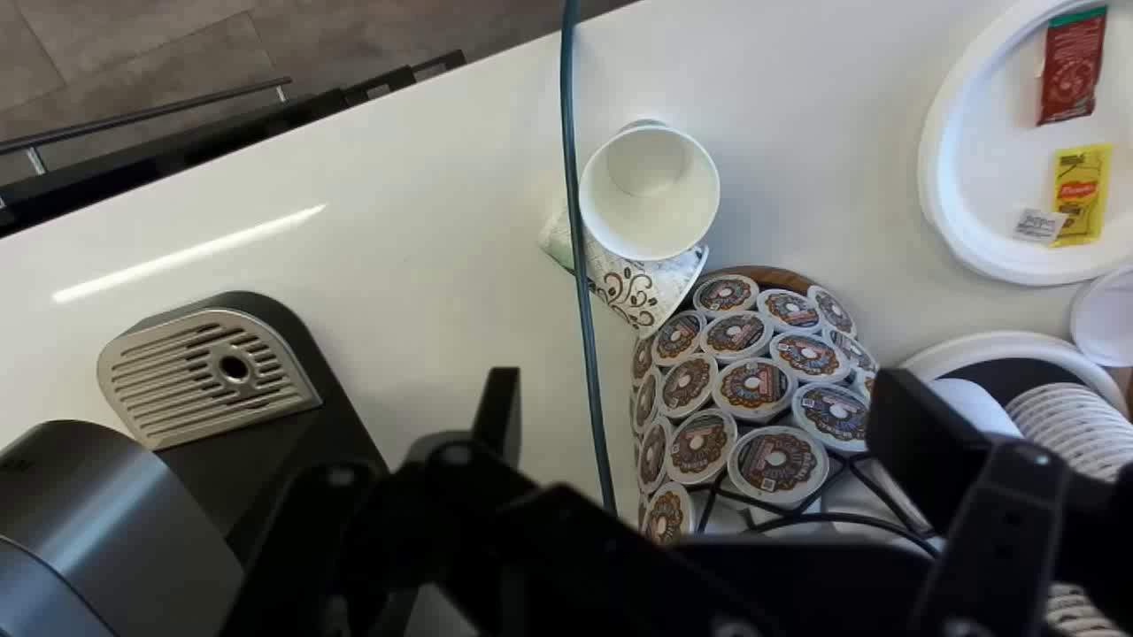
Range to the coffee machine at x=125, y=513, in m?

Somewhere near 0.365 m.

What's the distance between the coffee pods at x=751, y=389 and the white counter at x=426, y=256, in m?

About 0.306 m apart.

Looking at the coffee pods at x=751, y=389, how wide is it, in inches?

1.7 in, roughly.

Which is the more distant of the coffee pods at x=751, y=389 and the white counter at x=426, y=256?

The white counter lies farther out.

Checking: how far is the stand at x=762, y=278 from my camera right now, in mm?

Depth: 519 mm.

